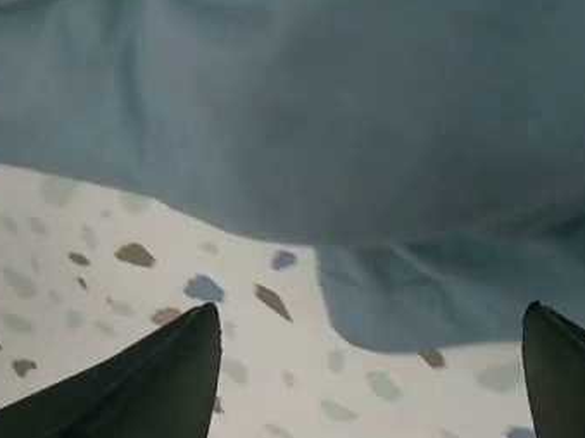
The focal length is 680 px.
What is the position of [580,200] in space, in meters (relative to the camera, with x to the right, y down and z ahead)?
(0.075, -0.005, 0.169)

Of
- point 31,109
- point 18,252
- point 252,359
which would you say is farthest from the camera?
point 18,252

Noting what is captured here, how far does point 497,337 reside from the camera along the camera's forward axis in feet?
0.691

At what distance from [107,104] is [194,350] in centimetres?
12.1

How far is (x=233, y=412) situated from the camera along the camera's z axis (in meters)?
0.295

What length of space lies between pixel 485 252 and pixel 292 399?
0.118 meters

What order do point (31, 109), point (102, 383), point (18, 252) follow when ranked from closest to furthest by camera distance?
point (102, 383)
point (31, 109)
point (18, 252)

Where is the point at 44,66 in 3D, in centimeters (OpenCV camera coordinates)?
(-8.0, -5.0, 23.3)

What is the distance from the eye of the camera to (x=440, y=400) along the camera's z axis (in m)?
0.240

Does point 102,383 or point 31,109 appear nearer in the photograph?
point 102,383

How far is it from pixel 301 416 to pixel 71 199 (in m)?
0.127

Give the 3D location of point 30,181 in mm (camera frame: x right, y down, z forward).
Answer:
(-105, -15, 289)

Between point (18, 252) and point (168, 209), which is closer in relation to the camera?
point (168, 209)

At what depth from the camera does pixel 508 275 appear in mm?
193

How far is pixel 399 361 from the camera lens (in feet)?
0.790

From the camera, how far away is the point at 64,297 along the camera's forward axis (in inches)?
12.33

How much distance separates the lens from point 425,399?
243 mm

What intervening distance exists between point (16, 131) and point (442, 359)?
0.571 feet

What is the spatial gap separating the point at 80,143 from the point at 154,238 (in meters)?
0.047

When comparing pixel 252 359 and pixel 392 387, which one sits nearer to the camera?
pixel 392 387

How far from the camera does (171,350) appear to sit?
11.7 centimetres

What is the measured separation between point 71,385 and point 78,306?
8.59 inches

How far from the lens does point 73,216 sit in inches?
11.26
